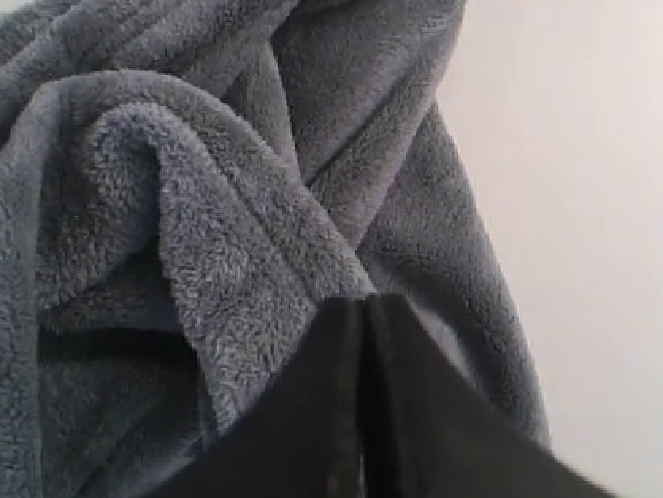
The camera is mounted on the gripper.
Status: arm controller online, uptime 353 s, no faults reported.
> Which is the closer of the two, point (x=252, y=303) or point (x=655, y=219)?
point (x=252, y=303)
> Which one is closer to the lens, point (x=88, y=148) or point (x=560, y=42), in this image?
point (x=88, y=148)
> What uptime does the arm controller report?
353 s
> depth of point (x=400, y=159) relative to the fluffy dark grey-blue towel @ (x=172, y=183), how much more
approximately 52 millimetres
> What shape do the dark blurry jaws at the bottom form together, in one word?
Triangle
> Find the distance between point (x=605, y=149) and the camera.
approximately 316 millimetres
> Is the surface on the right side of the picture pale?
Yes, it's pale.
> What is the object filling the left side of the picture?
A fluffy grey-blue towel or blanket
